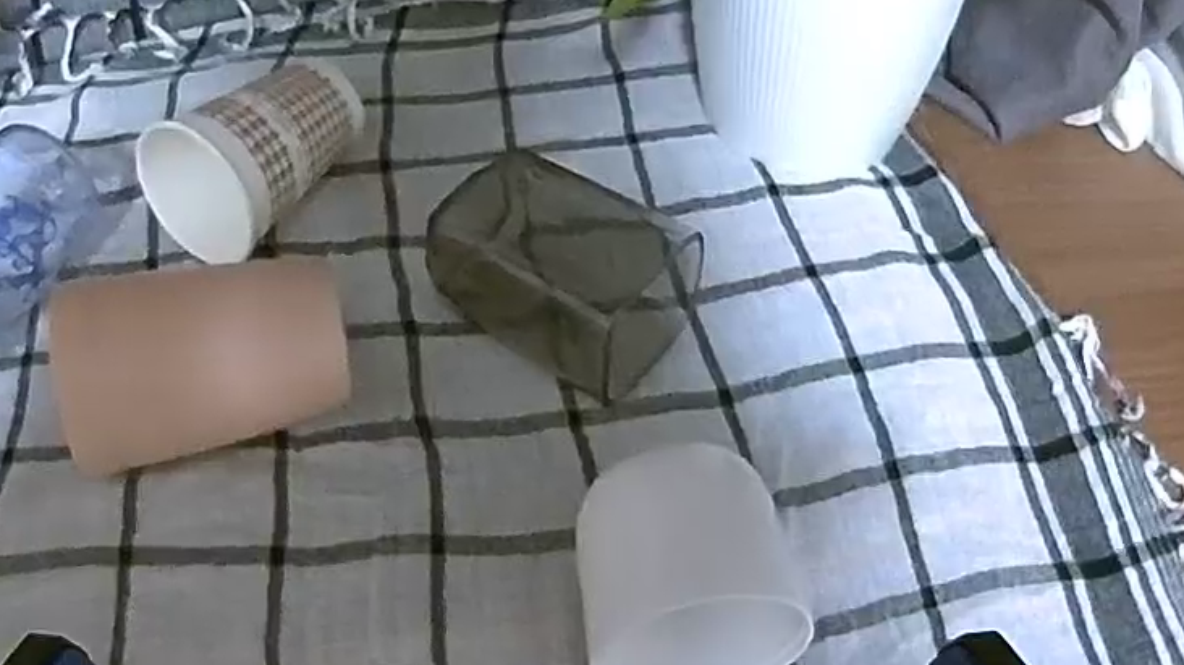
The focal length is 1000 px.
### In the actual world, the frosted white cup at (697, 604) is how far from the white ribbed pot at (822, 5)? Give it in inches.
10.2 inches.

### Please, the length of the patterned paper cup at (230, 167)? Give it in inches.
4.3 inches.

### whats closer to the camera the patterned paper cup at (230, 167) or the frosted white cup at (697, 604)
The frosted white cup.

